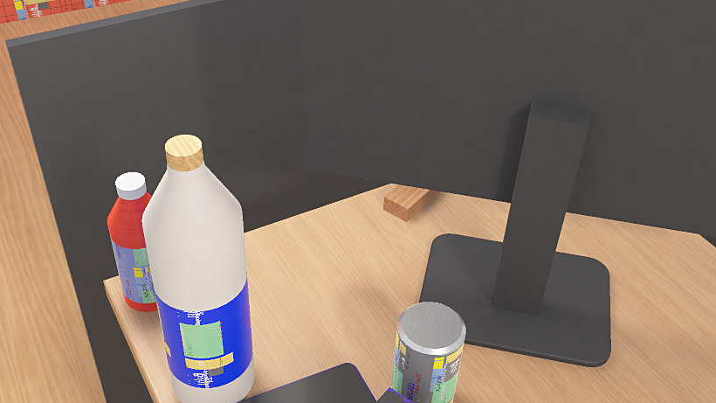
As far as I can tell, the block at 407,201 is 1075 mm from the camera.
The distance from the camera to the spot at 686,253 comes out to 1054 mm.
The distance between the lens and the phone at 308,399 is 856 mm.
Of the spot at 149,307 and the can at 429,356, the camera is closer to the can at 429,356.
